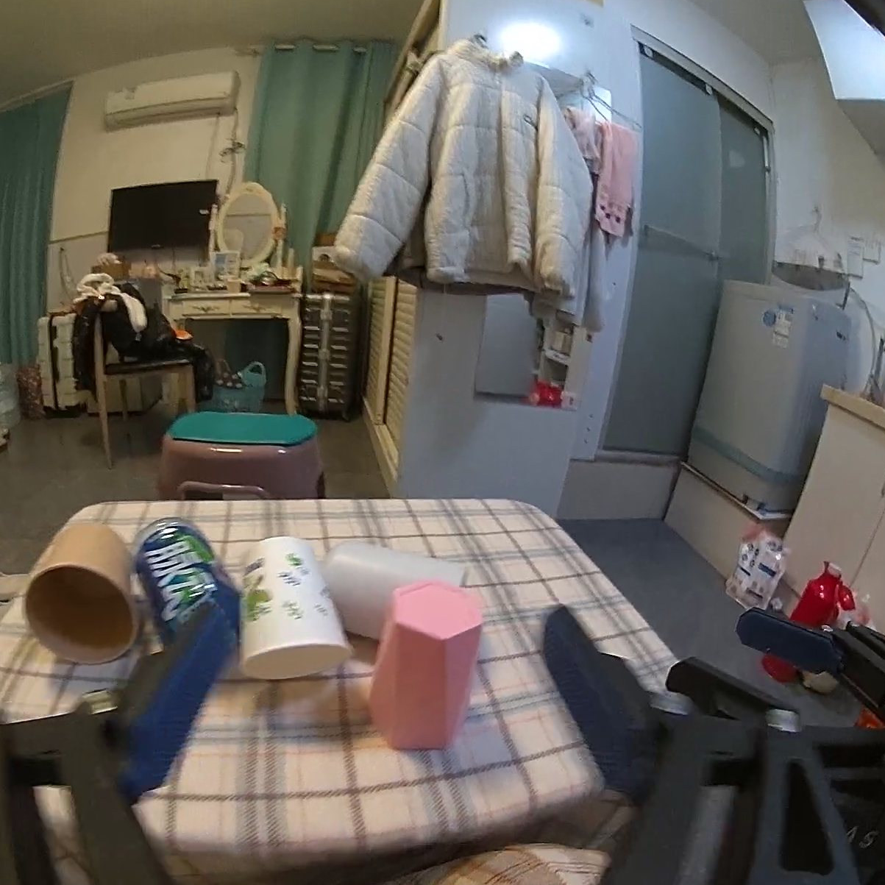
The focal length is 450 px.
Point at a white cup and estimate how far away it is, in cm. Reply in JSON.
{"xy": [291, 630], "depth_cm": 24.9}
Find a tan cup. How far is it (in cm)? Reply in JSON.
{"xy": [79, 603], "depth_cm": 30.2}
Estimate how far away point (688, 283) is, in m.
1.28
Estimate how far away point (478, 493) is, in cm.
150.1
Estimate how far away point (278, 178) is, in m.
2.19
